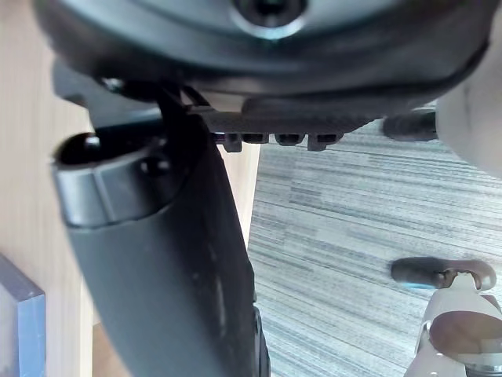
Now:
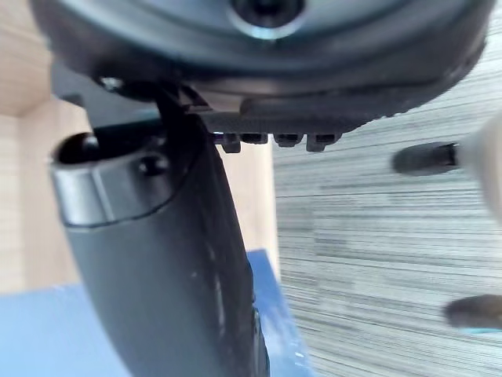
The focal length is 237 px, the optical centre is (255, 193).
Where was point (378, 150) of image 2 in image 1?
hidden
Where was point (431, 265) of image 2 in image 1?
[389, 225]
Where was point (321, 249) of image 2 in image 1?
[294, 197]
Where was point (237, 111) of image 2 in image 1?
on the gripper
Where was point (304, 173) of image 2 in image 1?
hidden
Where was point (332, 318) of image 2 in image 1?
[292, 258]
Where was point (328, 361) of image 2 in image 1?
[280, 293]
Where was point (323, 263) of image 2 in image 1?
[294, 210]
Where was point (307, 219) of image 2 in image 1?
[288, 167]
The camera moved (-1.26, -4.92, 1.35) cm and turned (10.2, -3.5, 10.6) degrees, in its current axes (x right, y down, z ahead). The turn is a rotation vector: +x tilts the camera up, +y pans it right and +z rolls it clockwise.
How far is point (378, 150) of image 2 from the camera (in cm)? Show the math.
In image 1: hidden, so can't triangulate
Depth by eye ≈ 59.1 cm
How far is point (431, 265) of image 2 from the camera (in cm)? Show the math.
In image 1: (389, 225)
Lens distortion: small
With the camera's turn undone = (389, 225) rotated by (-10.2, 3.5, -10.6) degrees = (421, 242)
Shift in y = 242 − 265 = -23 px
Pixels from centre = 242 − 193 = 49 px
Depth = (focal length × move down − pixels from centre × move ahead) / shift = (237 × (-4.92) − 49 × 1.35) / (-23) = (-1166.04 − 66.15) / (-23) = -1232.19 / (-23) = 53.6 cm
